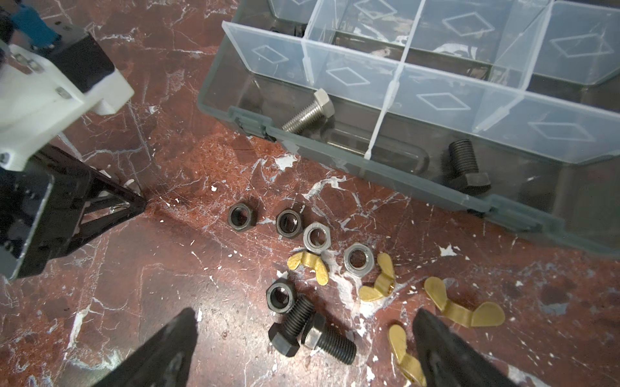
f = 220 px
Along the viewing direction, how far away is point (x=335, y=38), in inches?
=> 9 inches
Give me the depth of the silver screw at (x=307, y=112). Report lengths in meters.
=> 0.20 meters
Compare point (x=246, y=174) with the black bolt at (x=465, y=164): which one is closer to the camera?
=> the black bolt at (x=465, y=164)
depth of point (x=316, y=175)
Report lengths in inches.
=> 8 inches
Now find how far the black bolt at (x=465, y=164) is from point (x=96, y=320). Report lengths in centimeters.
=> 37 centimeters
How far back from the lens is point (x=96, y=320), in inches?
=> 9 inches
